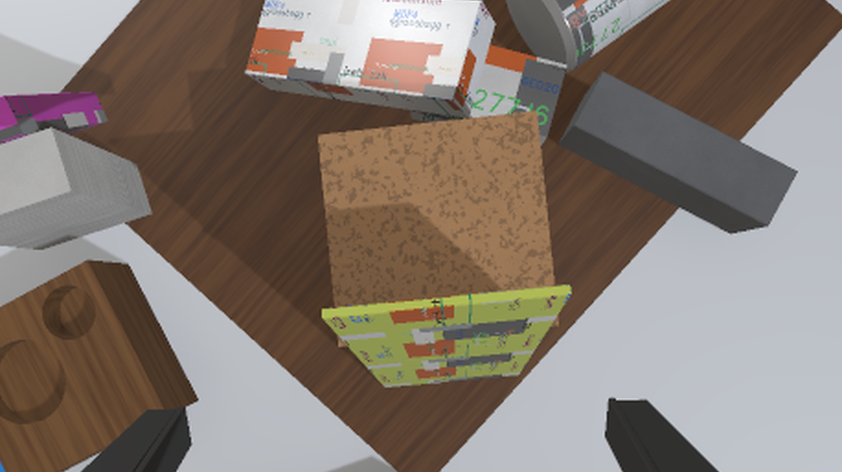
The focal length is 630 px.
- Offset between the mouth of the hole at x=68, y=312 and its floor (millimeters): 19 mm
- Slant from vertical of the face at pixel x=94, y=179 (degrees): 0 degrees
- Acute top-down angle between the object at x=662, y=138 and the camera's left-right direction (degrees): 28 degrees
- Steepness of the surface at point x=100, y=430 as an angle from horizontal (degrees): 0 degrees
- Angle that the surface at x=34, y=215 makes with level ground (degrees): 90 degrees
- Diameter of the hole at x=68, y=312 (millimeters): 35 mm
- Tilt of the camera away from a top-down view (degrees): 6 degrees
